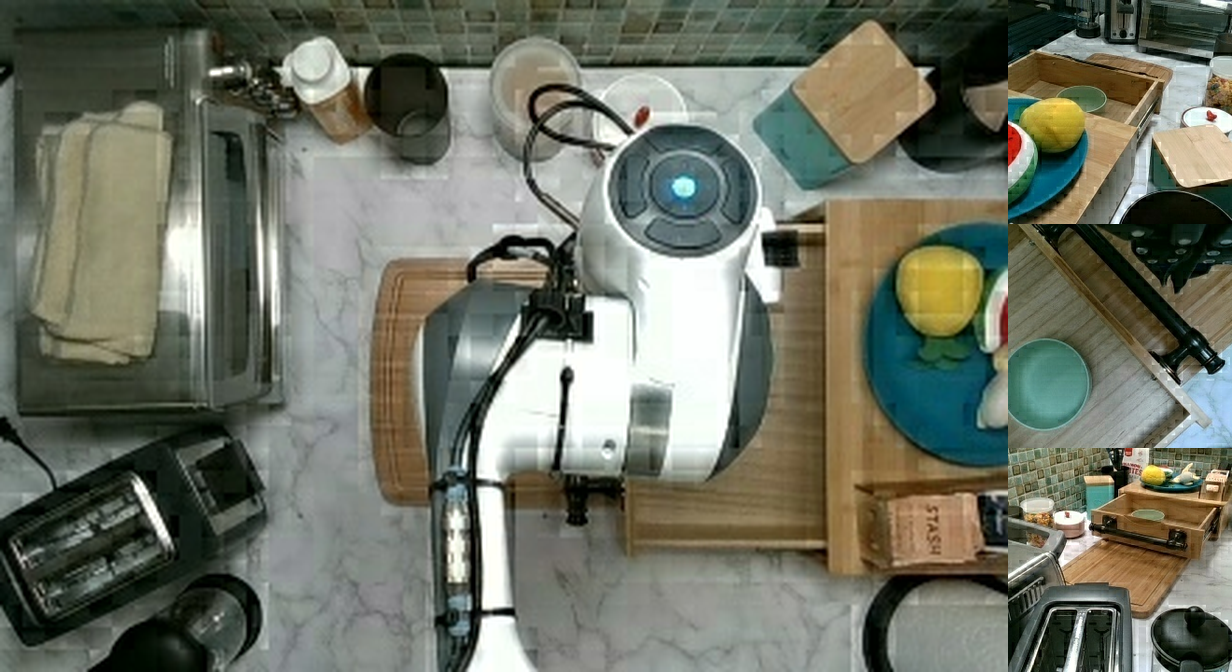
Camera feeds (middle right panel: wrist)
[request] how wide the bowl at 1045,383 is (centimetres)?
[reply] 11.5cm.
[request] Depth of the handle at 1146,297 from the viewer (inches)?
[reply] 14.4in.
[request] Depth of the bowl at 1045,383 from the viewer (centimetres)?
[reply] 41.7cm.
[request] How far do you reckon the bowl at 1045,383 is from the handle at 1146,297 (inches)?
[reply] 7.2in.
